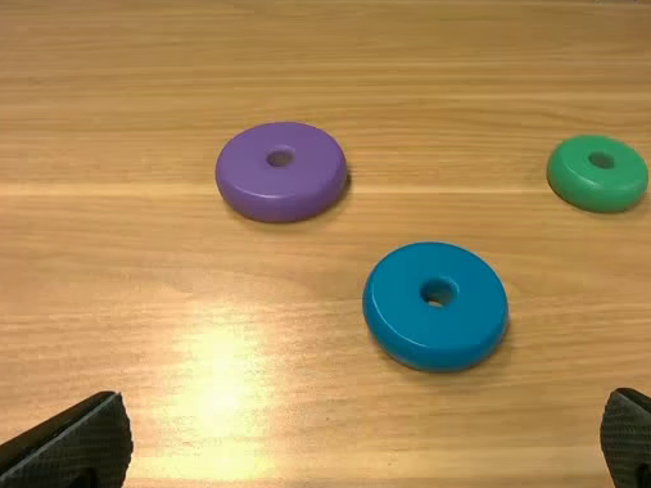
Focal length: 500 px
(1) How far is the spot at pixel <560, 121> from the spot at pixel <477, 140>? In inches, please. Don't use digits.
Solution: Three inches.
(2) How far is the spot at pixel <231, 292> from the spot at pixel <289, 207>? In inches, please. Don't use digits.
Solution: Two inches.
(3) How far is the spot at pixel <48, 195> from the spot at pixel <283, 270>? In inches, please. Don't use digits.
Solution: Six inches.
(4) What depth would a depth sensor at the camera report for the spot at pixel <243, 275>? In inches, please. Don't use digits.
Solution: Ten inches.
